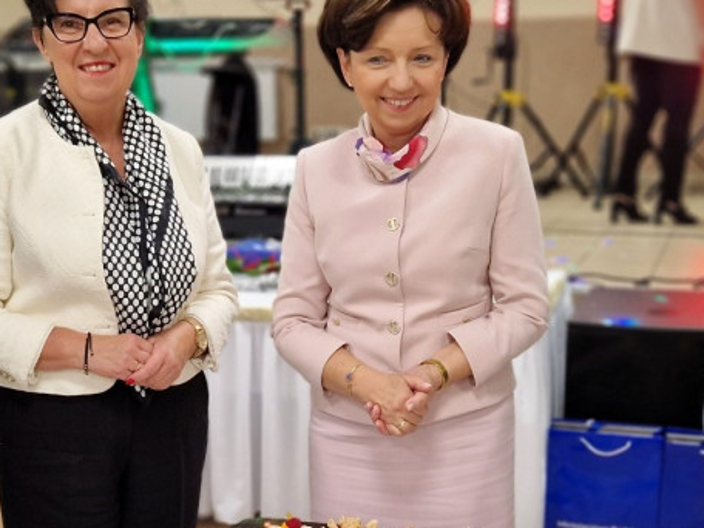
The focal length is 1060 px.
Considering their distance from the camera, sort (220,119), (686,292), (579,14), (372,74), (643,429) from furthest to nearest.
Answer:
(579,14) > (220,119) > (686,292) > (643,429) > (372,74)

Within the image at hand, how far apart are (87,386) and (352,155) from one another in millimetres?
587

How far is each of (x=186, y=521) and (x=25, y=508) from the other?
27cm

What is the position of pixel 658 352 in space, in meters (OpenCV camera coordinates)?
(0.86, 0.25, 2.99)

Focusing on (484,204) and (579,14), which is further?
(579,14)

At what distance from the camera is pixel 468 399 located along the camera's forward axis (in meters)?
1.77

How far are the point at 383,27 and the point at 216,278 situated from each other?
1.80 feet

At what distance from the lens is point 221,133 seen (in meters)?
5.64

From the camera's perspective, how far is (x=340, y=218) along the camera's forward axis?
5.84 ft

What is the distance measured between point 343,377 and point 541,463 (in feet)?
4.57

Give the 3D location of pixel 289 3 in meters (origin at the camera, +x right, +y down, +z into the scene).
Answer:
(-0.27, -1.12, 4.62)

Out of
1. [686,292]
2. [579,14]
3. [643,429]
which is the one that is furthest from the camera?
[579,14]

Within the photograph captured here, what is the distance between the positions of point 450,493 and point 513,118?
22.8 ft

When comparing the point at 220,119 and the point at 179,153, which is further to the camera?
the point at 220,119

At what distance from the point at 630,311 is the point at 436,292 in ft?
5.30

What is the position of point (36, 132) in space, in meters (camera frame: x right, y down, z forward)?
(-0.51, -0.21, 1.71)

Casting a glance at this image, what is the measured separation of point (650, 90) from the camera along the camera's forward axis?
611 centimetres

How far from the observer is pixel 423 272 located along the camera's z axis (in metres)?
1.75

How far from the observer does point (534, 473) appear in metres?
2.97

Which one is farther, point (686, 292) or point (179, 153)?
point (686, 292)

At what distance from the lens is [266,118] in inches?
387

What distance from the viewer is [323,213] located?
1799 millimetres

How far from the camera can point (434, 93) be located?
1716 millimetres
